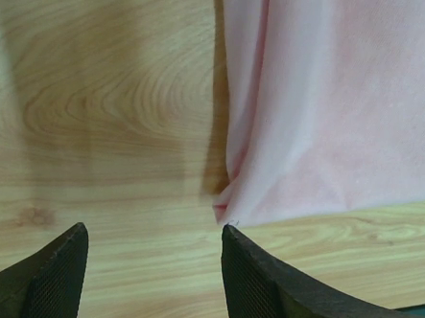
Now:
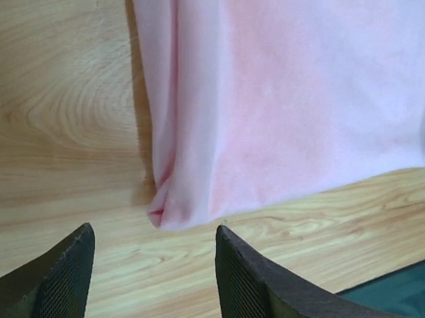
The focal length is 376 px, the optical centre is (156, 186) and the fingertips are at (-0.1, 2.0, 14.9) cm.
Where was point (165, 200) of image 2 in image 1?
[231, 196]
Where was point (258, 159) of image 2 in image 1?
[350, 160]
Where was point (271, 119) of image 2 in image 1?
[372, 117]
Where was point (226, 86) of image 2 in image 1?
[320, 79]
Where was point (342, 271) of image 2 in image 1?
out of view
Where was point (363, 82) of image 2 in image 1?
out of view
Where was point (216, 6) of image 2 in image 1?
out of view
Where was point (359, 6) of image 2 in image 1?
out of view
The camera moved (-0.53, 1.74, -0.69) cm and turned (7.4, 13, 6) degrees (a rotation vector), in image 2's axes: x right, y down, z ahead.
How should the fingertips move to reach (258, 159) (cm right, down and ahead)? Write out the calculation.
Same point in image 1: (350, 160)
Lens distortion: small
Without the rotation = (350, 160) rotated by (-7.4, -13, -6) degrees = (250, 195)
Shift in y = 195 - 159 = 36 px
Pixels from centre = 195 - 186 = 9 px
Depth = (focal length * move down - pixels from centre * move ahead) / shift = (376 * 1.74 - 9 * (-0.69)) / 36 = (654.24 - (-6.21)) / 36 = 660.45 / 36 = 18.3 cm
Right of the camera = (x - centre x) * depth / focal length = (258 - 156) * 18.3 / 376 = 5.0 cm
Down from the camera = (y - centre y) * depth / focal length = (159 - 186) * 18.3 / 376 = -1.3 cm
From the fingertips = (right, down, depth) - fingertips = (5.0, -1.3, 18.3) - (-0.1, 2.0, 14.9) = (5.1, -3.3, 3.4) cm
Would closing now pinch that exact spot? no
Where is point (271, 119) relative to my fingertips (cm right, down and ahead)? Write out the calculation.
Same point in image 1: (372, 117)
Lens distortion: small
Without the rotation = (372, 117) rotated by (-7.4, -13, -6) degrees = (263, 155)
Shift in y = 155 - 119 = 36 px
Pixels from centre = 155 - 186 = -31 px
Depth = (focal length * move down - pixels from centre * move ahead) / shift = (376 * 1.74 - (-31) * (-0.69)) / 36 = (654.24 - 21.39) / 36 = 632.85 / 36 = 17.6 cm
Right of the camera = (x - centre x) * depth / focal length = (271 - 156) * 17.6 / 376 = 5.4 cm
Down from the camera = (y - centre y) * depth / focal length = (119 - 186) * 17.6 / 376 = -3.1 cm
From the fingertips = (right, down, depth) - fingertips = (5.4, -3.1, 17.6) - (-0.1, 2.0, 14.9) = (5.5, -5.1, 2.7) cm
Would closing now pinch that exact spot? no
